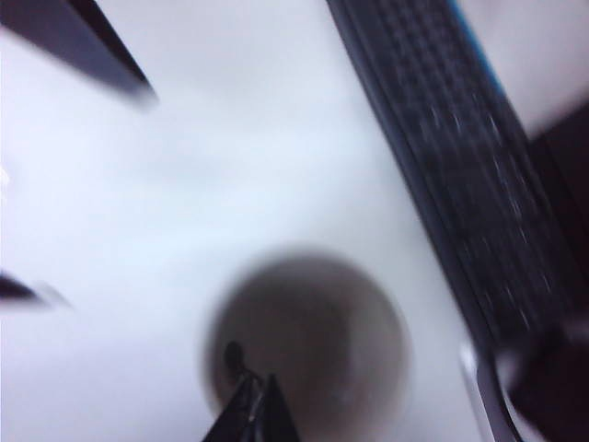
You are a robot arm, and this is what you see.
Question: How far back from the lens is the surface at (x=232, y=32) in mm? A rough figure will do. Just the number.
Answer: 364

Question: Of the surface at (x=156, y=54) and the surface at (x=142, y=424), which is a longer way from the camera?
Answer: surface at (x=156, y=54)

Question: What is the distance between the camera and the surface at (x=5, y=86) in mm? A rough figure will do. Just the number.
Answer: 289

